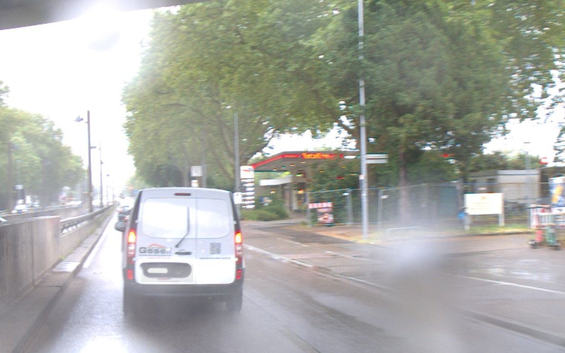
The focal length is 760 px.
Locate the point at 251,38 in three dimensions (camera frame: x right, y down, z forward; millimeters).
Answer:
(-1654, -7066, 41113)

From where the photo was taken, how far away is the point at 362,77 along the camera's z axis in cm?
3087

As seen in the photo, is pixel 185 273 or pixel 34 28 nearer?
pixel 185 273

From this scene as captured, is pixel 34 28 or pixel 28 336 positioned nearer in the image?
pixel 28 336

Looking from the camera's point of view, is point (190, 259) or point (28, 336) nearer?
point (28, 336)

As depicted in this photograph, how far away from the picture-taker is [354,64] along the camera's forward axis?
101ft

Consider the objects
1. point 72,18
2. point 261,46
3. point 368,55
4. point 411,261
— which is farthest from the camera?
point 261,46

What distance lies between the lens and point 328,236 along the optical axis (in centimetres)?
3527

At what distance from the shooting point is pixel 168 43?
40804 mm

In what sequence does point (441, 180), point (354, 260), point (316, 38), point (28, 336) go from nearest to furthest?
1. point (28, 336)
2. point (354, 260)
3. point (316, 38)
4. point (441, 180)

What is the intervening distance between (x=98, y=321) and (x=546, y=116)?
4143 centimetres

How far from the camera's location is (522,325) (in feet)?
32.2

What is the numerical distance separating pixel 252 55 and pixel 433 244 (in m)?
16.0

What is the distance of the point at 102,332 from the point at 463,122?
22.5 metres

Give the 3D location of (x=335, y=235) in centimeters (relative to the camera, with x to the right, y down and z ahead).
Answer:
(248, 261, 3560)

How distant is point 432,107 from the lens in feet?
98.1

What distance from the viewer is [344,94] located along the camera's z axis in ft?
117

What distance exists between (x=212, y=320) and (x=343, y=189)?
110 feet

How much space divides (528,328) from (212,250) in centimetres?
424

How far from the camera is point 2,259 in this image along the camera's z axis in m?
9.80

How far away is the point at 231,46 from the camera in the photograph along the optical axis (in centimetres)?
4638

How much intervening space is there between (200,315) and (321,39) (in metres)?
26.9

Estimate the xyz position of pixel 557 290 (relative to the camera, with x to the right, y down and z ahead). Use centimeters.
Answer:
(461, 183, 1275)
